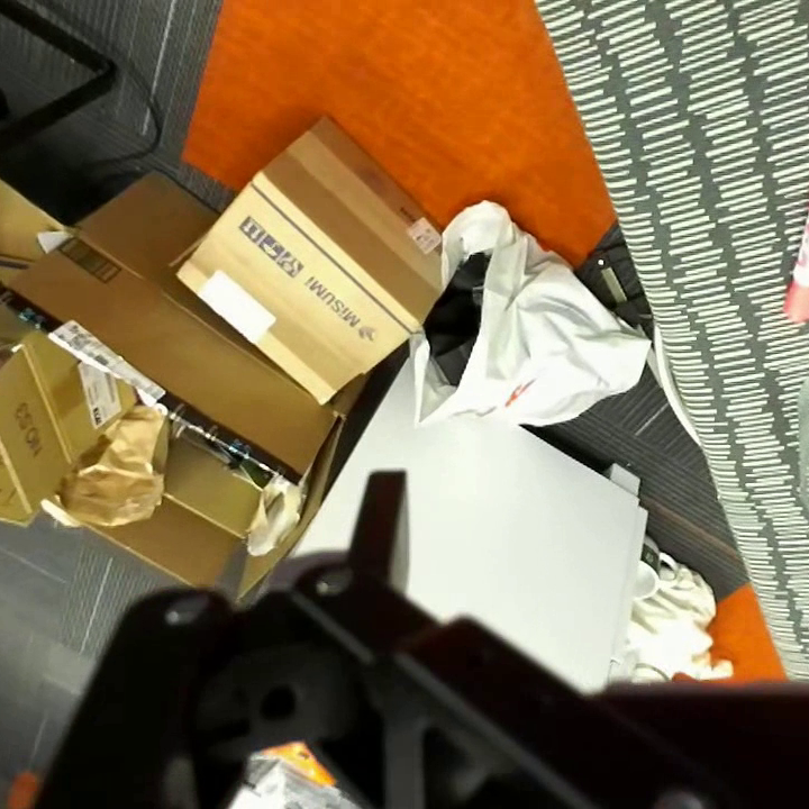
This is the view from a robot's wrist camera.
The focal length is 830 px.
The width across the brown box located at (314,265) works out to 285 mm.
